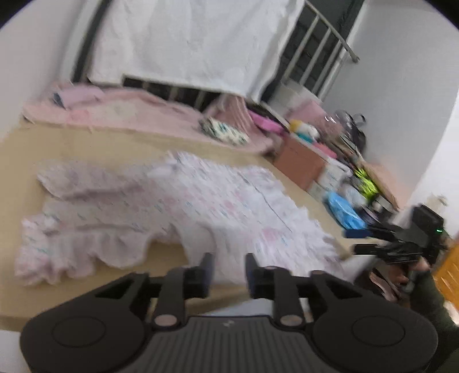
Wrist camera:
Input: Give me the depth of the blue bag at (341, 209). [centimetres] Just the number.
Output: 58.3
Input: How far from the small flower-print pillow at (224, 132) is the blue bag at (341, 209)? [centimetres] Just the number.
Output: 44.5
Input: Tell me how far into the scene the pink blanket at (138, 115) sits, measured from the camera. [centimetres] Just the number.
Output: 55.5
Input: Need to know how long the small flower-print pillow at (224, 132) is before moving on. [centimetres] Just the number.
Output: 18.2
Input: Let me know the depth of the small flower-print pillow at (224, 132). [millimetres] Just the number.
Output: 666
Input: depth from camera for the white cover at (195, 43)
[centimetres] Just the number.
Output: 61.5
